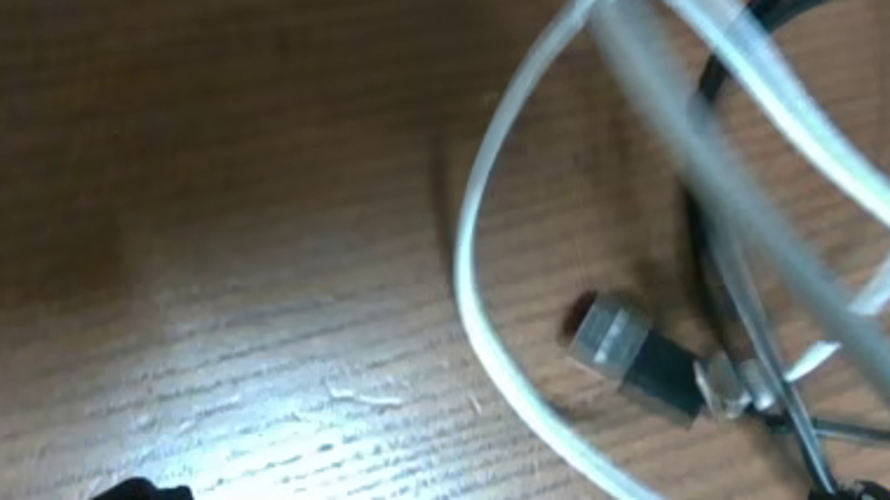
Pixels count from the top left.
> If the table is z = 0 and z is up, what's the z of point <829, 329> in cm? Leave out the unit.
0.0
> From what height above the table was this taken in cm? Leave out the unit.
14.0
